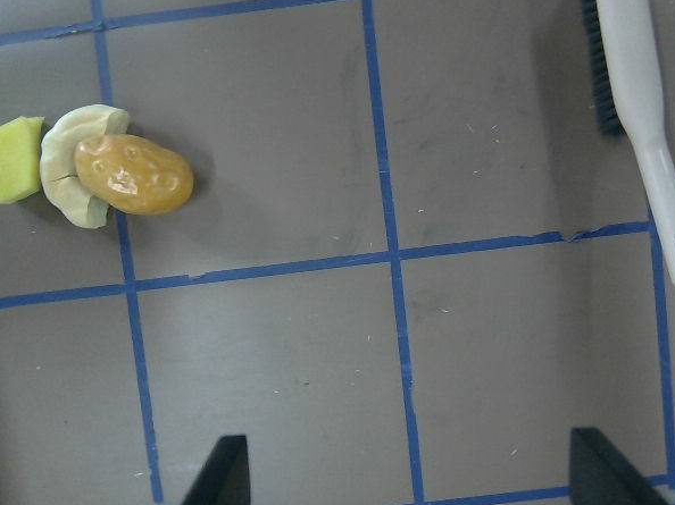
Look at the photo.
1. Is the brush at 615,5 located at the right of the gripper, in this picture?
Yes
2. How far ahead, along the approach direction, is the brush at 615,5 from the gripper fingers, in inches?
11.1in
